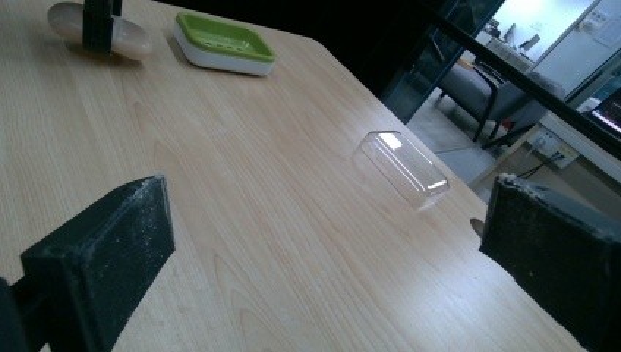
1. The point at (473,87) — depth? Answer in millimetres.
2443 mm
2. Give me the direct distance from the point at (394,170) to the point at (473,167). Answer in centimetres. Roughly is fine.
236 cm
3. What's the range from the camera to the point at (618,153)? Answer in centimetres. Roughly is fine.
84 cm
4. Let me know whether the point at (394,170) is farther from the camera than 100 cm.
no
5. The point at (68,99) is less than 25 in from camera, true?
yes
